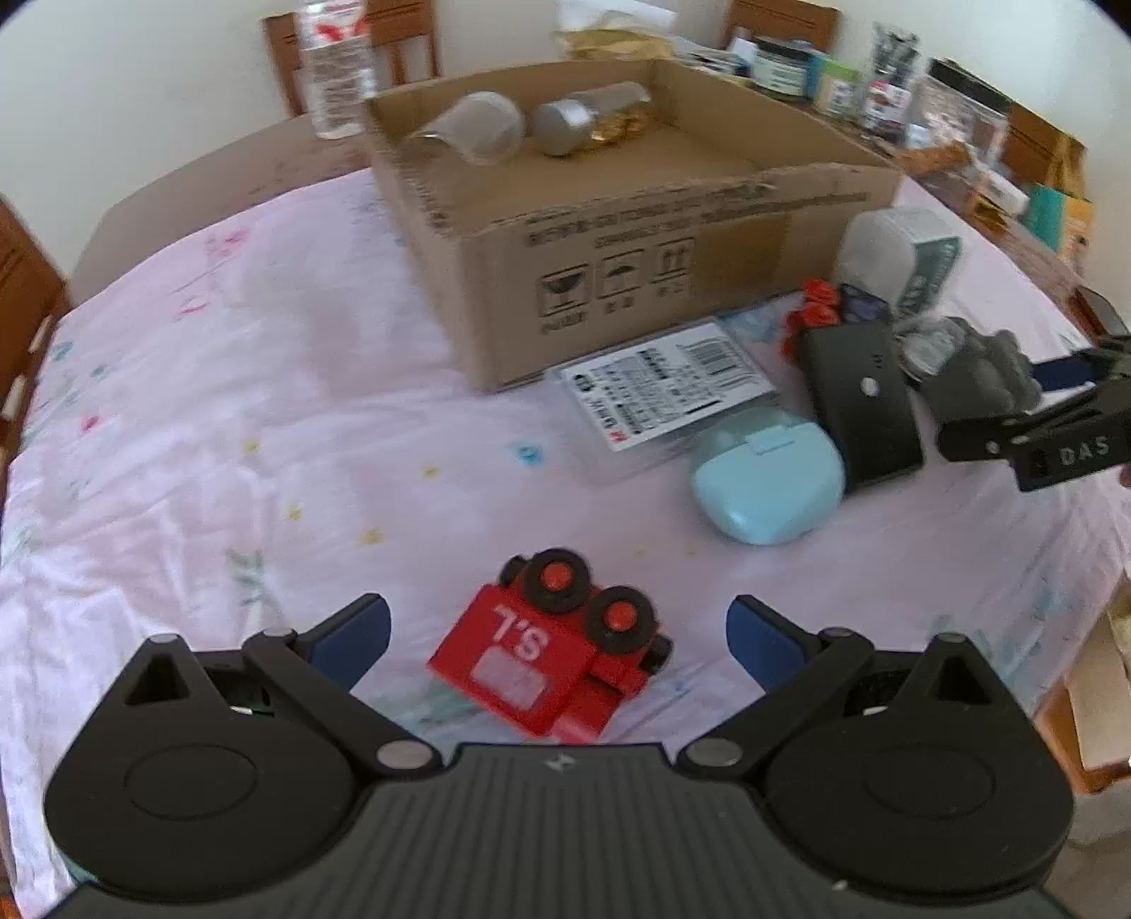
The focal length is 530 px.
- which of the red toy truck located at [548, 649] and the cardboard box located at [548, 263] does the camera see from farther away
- the cardboard box
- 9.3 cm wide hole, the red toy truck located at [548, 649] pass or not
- yep
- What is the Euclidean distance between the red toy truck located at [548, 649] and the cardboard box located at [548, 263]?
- 4.8 in
